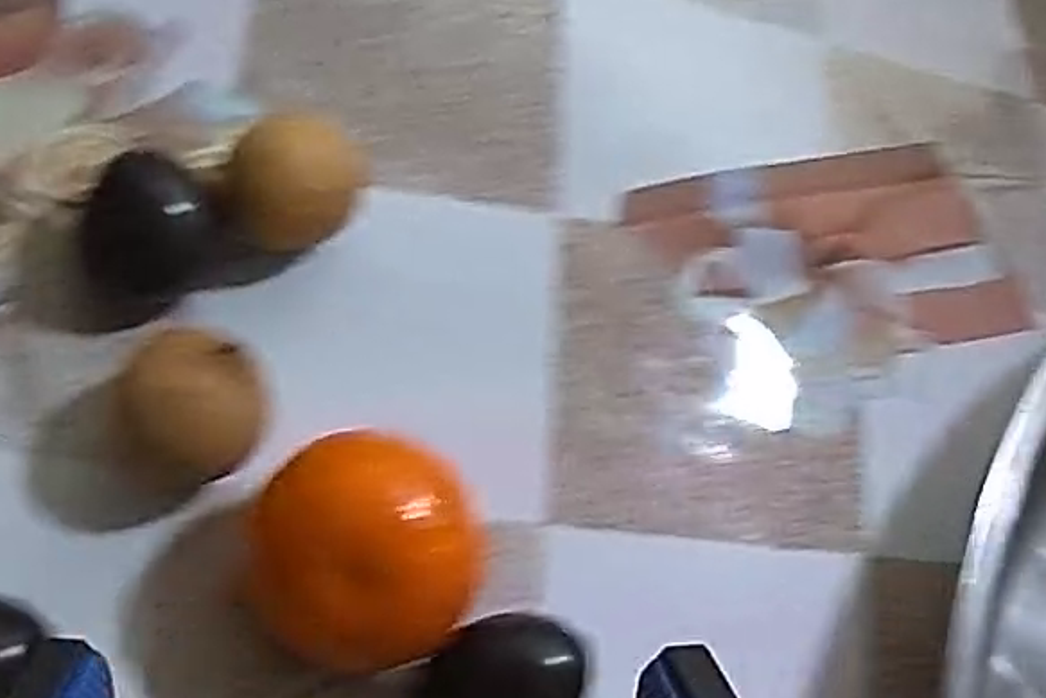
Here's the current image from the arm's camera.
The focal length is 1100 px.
Turn this picture through a full turn: is the small orange at x=359, y=535 then on the left or right of it?
Left
Would the small orange at x=359, y=535 appear on the right or left if this photo were shown unmirrored?
Left
